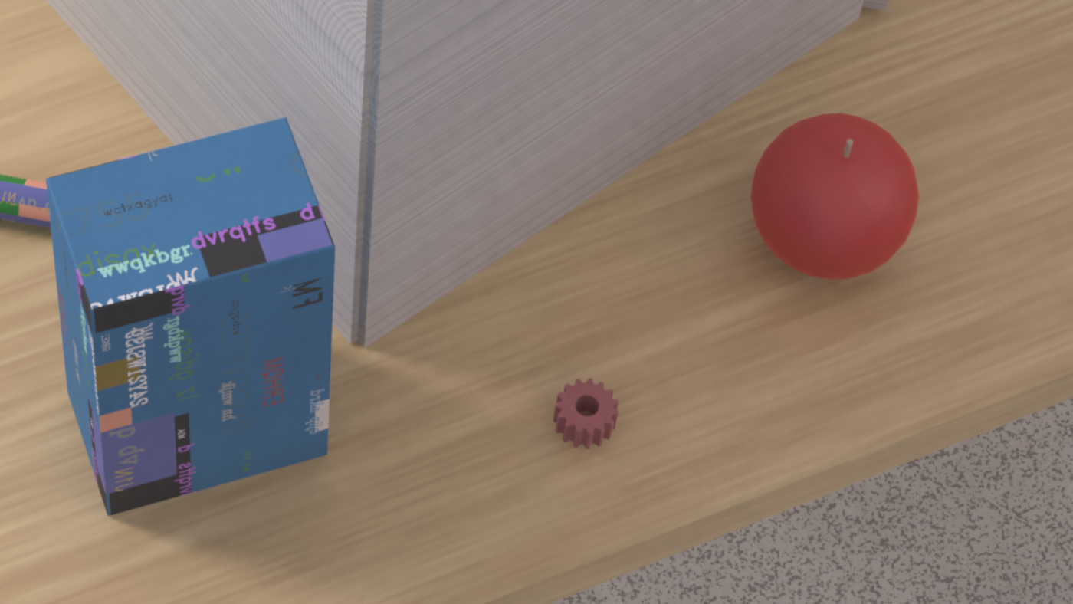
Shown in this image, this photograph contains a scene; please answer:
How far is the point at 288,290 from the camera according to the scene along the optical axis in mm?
1230

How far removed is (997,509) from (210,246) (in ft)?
3.272

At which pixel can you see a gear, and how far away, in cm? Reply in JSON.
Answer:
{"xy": [589, 402], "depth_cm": 136.8}

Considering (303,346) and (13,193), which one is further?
(13,193)

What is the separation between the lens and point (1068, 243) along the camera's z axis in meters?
1.431

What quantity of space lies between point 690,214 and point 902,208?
98 mm

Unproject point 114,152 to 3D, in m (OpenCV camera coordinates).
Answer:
(-0.178, -0.063, 1.420)

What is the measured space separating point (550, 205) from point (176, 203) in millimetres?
229

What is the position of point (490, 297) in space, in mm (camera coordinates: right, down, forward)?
(-19, -2, 1398)

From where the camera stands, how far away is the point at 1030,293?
1417 millimetres

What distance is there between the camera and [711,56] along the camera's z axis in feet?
4.599

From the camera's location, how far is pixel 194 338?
1.236 metres

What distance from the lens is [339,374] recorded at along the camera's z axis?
137.4 centimetres

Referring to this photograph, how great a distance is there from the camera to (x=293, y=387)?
4.250 feet

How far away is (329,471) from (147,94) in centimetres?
18.6

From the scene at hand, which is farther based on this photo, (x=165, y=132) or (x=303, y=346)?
(x=165, y=132)

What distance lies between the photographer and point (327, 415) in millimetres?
1325
